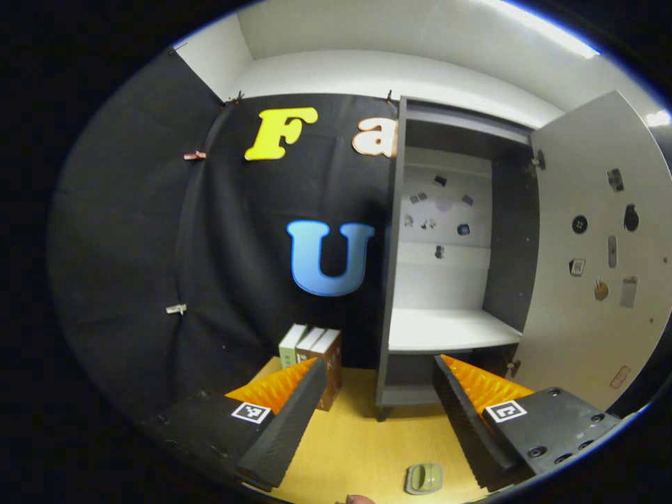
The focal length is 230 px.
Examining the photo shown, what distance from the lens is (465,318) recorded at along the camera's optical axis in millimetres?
559

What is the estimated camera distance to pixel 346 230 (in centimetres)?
83.5

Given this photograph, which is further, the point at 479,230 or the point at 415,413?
the point at 479,230

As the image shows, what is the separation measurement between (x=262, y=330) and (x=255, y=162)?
773mm

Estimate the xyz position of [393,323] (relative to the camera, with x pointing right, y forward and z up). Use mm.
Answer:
(148, 552, -218)

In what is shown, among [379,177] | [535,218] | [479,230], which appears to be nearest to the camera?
[535,218]

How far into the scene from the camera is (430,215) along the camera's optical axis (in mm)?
691

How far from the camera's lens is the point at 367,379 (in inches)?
27.20

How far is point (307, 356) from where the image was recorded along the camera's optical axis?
496mm

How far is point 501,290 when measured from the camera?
0.535 meters

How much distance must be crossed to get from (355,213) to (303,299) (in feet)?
1.390

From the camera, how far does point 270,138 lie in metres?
0.816

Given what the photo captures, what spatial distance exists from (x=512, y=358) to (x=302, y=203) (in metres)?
0.900

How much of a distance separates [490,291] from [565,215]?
0.424 m

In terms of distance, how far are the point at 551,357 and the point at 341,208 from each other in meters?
0.840

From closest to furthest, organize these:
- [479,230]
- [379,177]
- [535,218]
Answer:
[535,218]
[479,230]
[379,177]

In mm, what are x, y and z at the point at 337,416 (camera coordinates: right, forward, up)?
(-28, 479, -535)

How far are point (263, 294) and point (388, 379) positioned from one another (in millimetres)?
564

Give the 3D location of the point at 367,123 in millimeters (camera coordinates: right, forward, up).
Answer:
(107, 825, 639)

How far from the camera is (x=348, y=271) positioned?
0.836 m

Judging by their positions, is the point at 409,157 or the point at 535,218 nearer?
the point at 535,218

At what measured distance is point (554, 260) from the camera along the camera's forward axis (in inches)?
11.78
